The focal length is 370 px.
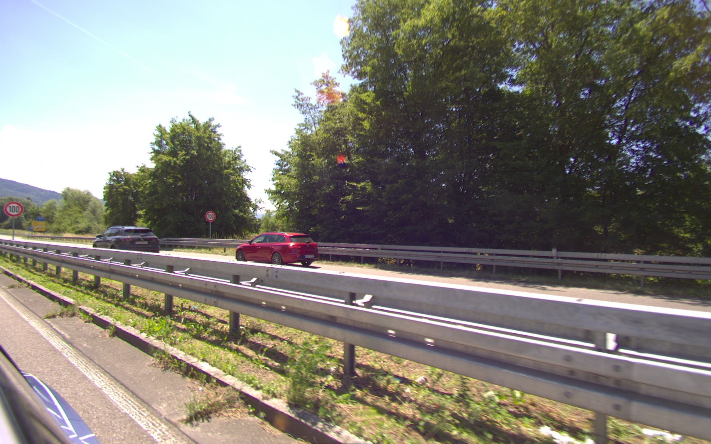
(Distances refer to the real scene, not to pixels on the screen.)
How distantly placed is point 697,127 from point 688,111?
291 cm

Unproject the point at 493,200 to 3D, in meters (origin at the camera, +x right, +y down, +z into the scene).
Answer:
(6.12, -0.83, 15.76)

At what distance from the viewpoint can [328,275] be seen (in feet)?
44.9

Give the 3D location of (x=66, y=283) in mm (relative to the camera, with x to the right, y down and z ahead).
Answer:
(-7465, 1625, 9746)

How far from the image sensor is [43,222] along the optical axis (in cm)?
7850

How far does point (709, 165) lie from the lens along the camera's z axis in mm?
11588

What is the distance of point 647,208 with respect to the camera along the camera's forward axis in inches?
487

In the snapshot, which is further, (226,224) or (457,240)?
(226,224)

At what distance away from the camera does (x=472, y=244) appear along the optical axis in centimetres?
1538

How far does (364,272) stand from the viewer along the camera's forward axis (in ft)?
50.4

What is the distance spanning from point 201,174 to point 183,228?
523 centimetres

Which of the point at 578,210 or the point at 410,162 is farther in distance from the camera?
the point at 410,162

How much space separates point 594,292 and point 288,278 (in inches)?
354

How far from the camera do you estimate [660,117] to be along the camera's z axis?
424 inches

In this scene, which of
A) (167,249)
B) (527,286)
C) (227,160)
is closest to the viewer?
(527,286)

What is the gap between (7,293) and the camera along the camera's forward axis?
29.8 ft

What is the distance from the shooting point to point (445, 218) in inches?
656

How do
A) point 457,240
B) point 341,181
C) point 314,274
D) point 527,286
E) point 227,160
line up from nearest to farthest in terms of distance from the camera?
point 527,286, point 314,274, point 457,240, point 341,181, point 227,160

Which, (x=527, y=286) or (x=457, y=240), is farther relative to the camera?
(x=457, y=240)

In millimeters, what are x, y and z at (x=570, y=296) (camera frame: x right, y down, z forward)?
(5422, 1800, 9074)

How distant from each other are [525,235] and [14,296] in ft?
50.8

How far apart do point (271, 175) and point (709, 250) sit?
20.5 metres

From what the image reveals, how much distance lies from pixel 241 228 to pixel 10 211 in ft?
64.6
